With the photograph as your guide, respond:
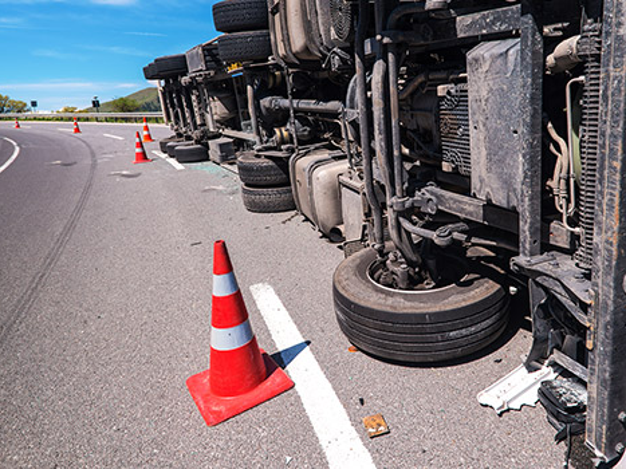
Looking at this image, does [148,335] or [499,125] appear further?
[148,335]

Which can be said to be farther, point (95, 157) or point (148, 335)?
point (95, 157)

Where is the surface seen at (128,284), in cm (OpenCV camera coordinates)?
(-158, 43, 453)

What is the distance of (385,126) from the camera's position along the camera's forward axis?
2.77 metres

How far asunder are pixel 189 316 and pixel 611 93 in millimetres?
3081

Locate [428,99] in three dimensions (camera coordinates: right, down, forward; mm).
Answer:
(640, -745, 2762)

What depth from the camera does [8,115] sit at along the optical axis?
4360 centimetres

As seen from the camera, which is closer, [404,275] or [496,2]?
[496,2]

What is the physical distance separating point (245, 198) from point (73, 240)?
2058 millimetres

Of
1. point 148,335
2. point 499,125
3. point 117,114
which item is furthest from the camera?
point 117,114

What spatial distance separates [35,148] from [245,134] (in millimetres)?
13370

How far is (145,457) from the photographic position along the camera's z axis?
235cm

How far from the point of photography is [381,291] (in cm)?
288

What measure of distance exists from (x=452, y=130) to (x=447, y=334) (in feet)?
3.46

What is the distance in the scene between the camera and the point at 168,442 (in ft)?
7.98

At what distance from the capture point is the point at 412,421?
7.76ft

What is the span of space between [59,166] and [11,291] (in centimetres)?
953

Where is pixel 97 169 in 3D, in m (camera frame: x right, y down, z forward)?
(-4.92, -1.49, 12.16)

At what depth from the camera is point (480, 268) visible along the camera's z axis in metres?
3.16

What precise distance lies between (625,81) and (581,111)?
18.9 inches

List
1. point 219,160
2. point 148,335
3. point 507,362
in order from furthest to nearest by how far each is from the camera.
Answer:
point 219,160
point 148,335
point 507,362

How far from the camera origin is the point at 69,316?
3.96 metres

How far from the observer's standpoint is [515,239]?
2.59 metres
